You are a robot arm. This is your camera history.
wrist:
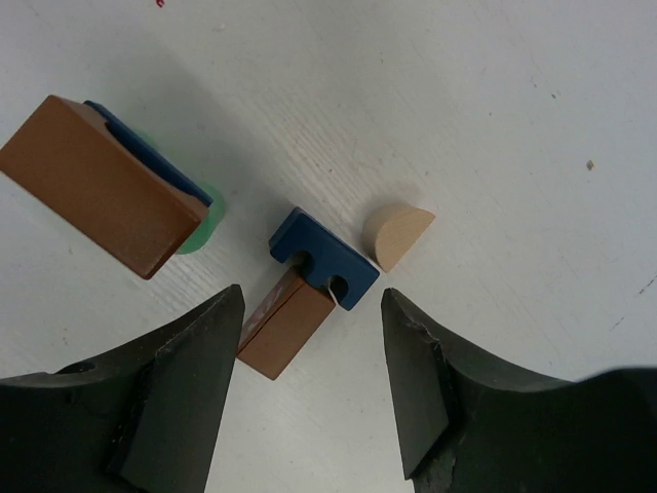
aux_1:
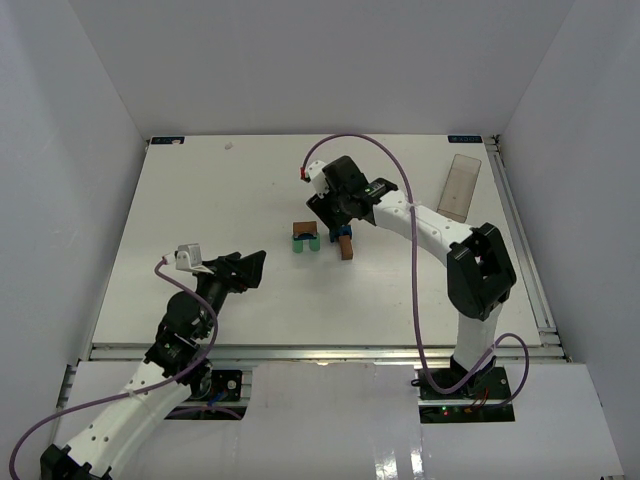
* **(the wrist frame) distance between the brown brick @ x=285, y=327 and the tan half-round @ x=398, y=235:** 8.3 centimeters.
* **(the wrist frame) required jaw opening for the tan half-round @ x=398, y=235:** 3.7 centimeters.
